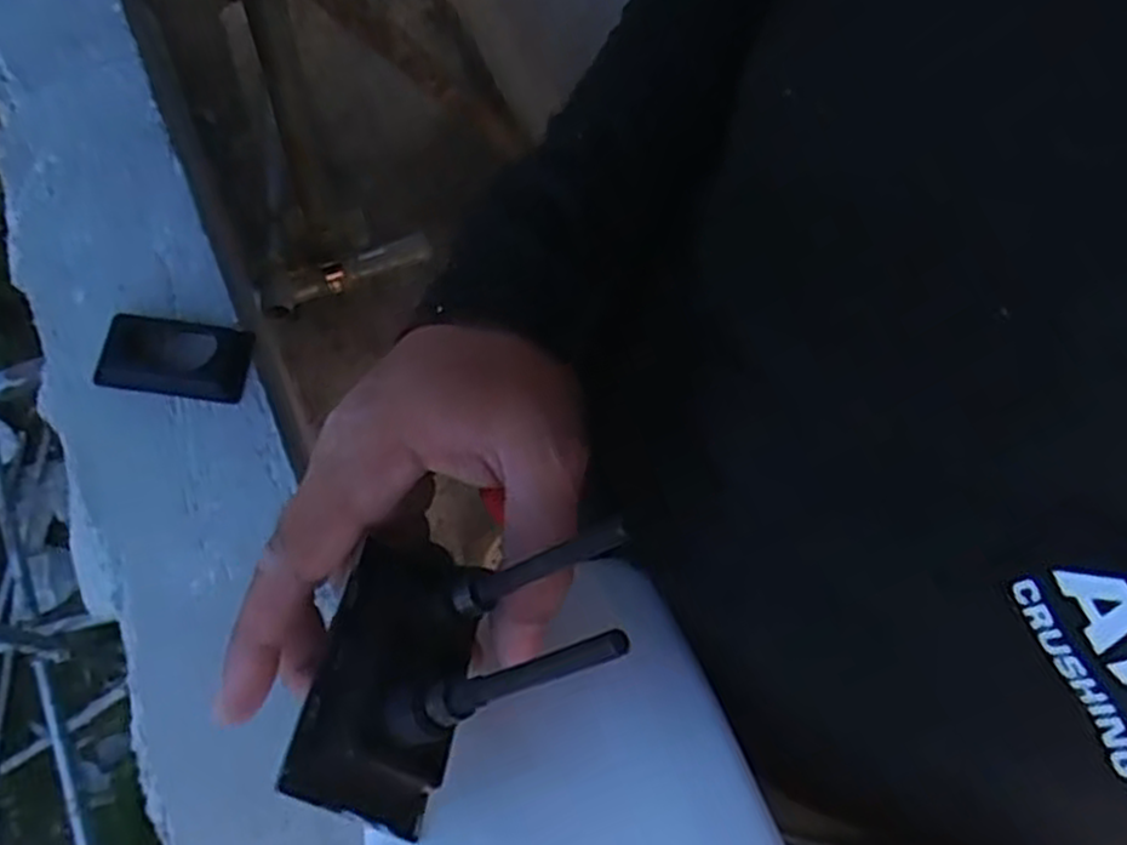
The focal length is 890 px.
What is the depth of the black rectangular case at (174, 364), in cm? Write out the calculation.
Endpoints: (102, 348), (249, 368)
True size ≈ 8.3 cm
Size in the image = √((249 - 102)² + (368 - 348)²) = 148 px
Distance = focal length · true size / size in the image = 890 · 8.3 / 148 = 49.9 cm
